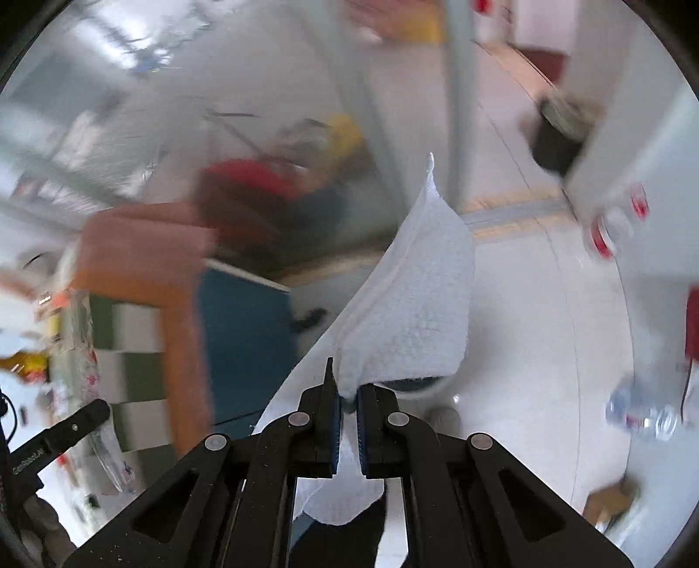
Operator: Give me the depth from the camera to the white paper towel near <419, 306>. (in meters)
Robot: 0.133 m
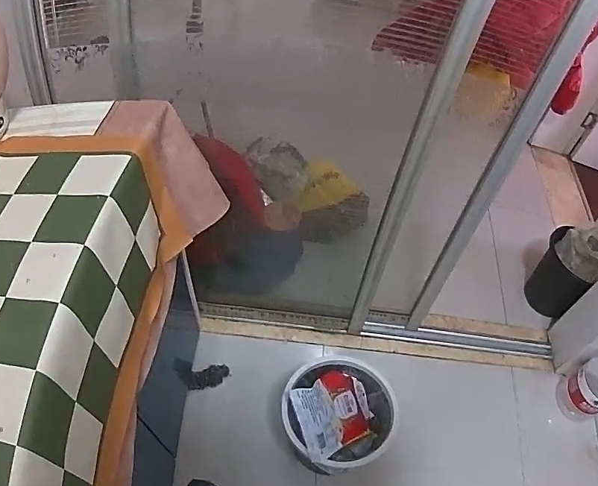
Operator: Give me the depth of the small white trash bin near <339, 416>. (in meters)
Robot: 0.876 m
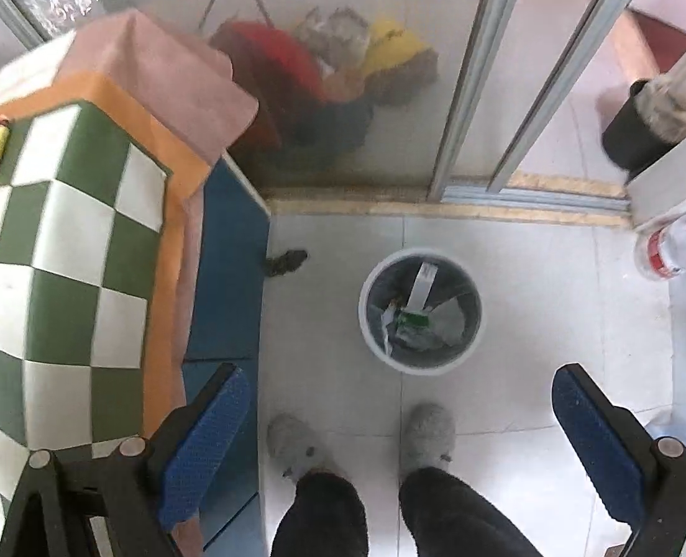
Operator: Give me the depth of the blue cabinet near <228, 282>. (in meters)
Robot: 0.689 m
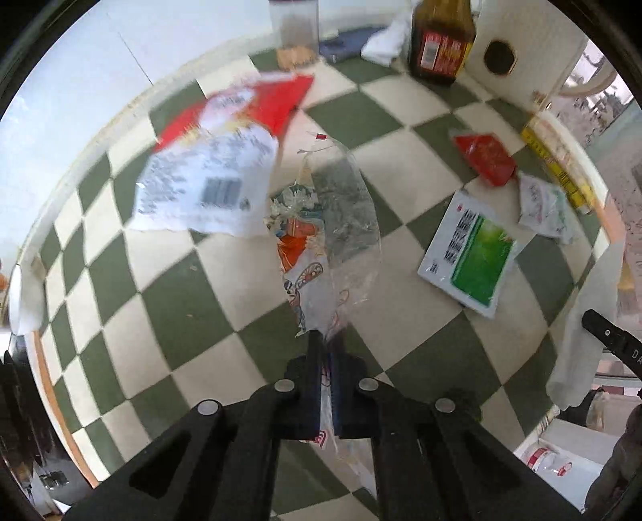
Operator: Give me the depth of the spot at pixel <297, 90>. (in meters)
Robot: 0.219 m
